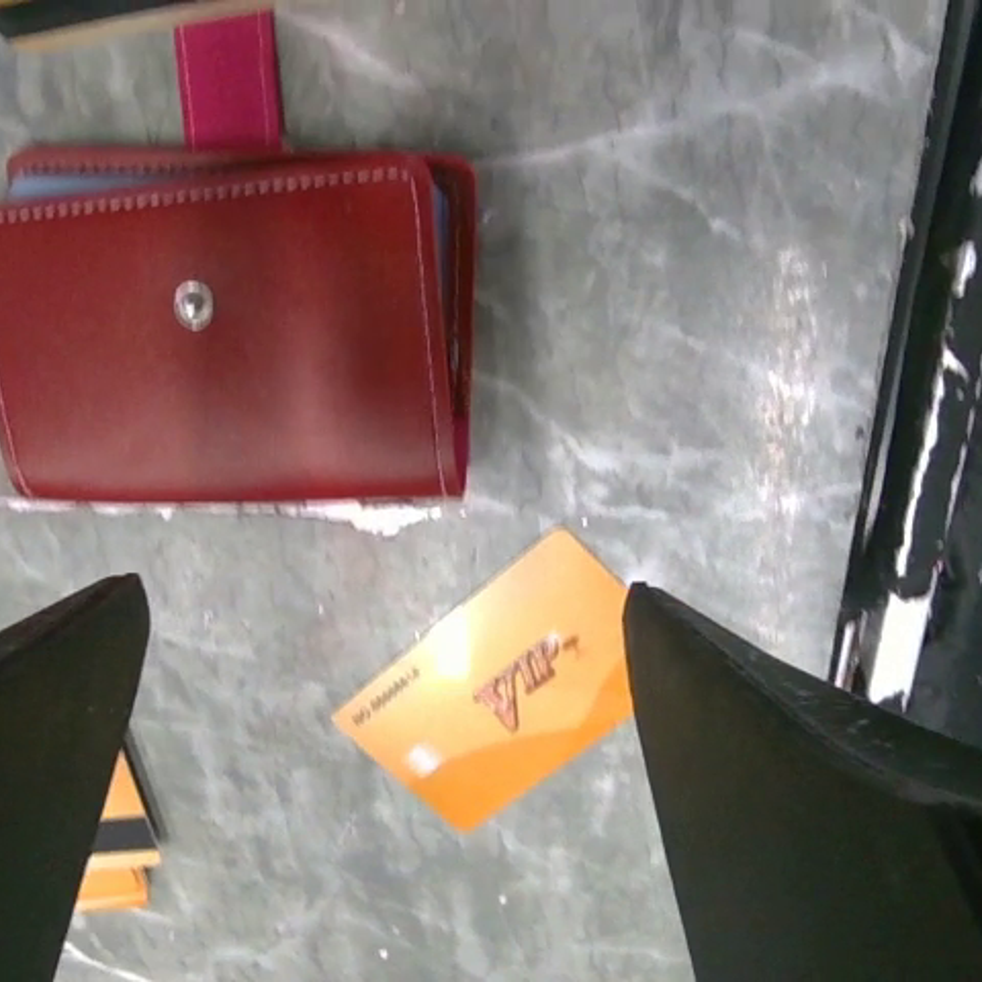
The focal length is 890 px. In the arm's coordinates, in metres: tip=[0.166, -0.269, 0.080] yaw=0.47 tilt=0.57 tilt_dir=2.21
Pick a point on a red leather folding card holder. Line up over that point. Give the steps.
Red leather folding card holder: at (226, 295)
Going straight down, the gripper lands at: (419, 498)
Gap right in the image ≈ -0.041 m
Gap up in the image ≈ 0.045 m
Image right, in the arm's axes = (cos(yaw), sin(yaw)) = (cos(0.47), sin(0.47)) = (0.892, 0.453)
Image up, in the arm's axes = (-sin(yaw), cos(yaw)) = (-0.453, 0.892)
Move = gap right * image right + gap up * image up = -0.041 * (0.892, 0.453) + 0.045 * (-0.453, 0.892) = (-0.057, 0.022) m
New position = tip + move = (0.166, -0.269) + (-0.057, 0.022) = (0.109, -0.247) m
Length of the move = sqrt((-0.057)^2 + 0.022^2) = 0.061 m
Lined up before the move (within 0.02 m)? 0.061 >= 0.02, so no
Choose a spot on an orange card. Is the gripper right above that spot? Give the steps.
Orange card: at (502, 694)
Going straight down, the gripper lands at: (419, 498)
Gap right in the image ≈ 0.021 m
Gap up in the image ≈ -0.061 m
Image right, in the arm's axes = (cos(yaw), sin(yaw)) = (cos(0.47), sin(0.47)) = (0.892, 0.453)
Image up, in the arm's axes = (-sin(yaw), cos(yaw)) = (-0.453, 0.892)
Move = gap right * image right + gap up * image up = 0.021 * (0.892, 0.453) + (-0.061) * (-0.453, 0.892) = (0.046, -0.045) m
New position = tip + move = (0.166, -0.269) + (0.046, -0.045) = (0.212, -0.314) m
Length of the move = sqrt(0.046^2 + (-0.045)^2) = 0.064 m
Lined up (within 0.02 m)? 0.064 >= 0.02, so no
